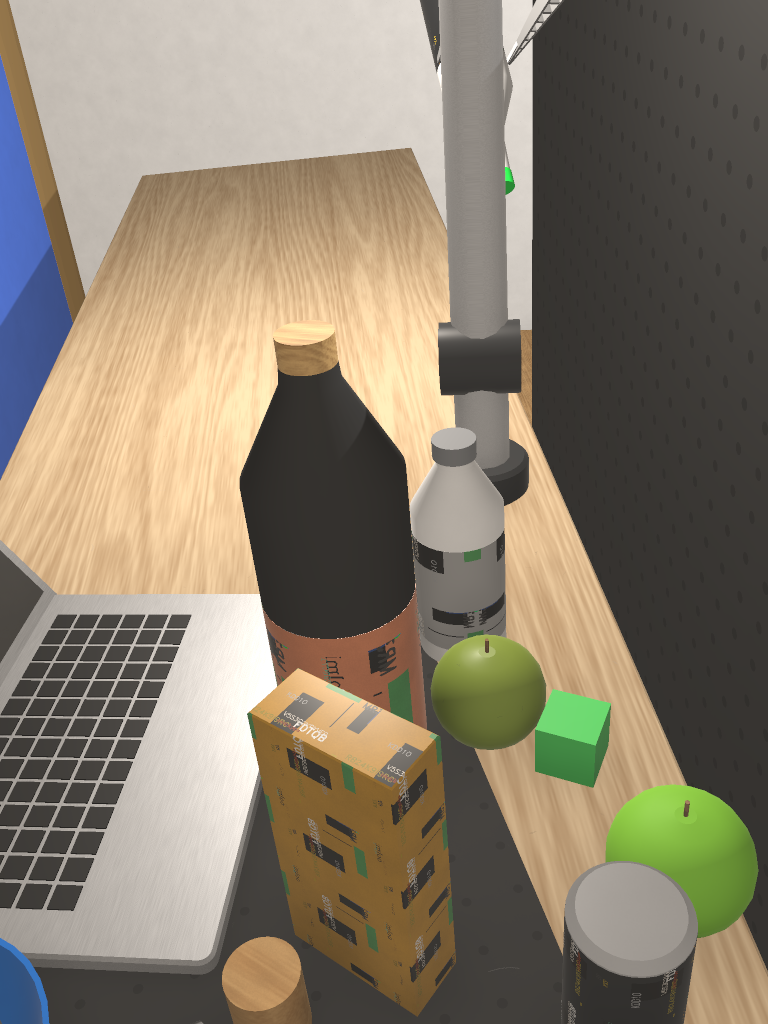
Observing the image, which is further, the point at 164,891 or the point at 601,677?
the point at 601,677

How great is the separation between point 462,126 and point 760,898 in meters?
0.986

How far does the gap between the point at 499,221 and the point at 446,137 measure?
0.078 meters

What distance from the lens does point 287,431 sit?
0.484 meters

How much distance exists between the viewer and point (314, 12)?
9.842ft

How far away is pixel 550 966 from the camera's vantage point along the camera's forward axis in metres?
0.529

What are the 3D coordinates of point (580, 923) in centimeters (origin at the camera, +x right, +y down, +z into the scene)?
(7.9, 16.6, 40.1)

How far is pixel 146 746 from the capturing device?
2.197 ft

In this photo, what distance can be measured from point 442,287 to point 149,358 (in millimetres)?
411

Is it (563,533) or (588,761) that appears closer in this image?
(588,761)

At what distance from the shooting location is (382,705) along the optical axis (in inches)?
22.10

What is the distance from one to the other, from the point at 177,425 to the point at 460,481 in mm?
516

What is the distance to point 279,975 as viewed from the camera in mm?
488

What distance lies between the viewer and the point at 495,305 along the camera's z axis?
82.4cm

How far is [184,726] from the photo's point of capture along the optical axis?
0.682 metres

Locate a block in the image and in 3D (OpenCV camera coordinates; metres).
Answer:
(572,737), at (0.117, 0.140, 0.614)

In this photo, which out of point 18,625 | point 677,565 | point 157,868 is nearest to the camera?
point 157,868

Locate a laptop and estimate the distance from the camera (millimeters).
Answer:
(125, 771), 651 millimeters

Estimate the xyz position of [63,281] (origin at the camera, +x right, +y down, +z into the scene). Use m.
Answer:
(-0.983, -0.707, 3.045)
